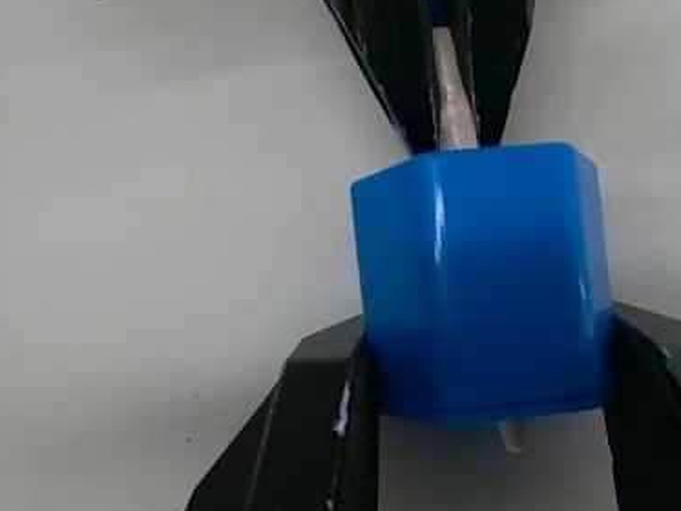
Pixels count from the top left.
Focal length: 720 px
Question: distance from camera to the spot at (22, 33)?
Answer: About 12.1 centimeters.

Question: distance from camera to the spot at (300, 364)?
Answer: About 7.8 centimeters.

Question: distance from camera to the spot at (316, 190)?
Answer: About 10.9 centimeters.

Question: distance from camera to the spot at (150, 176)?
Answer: About 11.2 centimeters.

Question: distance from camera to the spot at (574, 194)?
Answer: About 8.0 centimeters.

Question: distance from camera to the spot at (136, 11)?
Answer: About 12.0 centimeters.

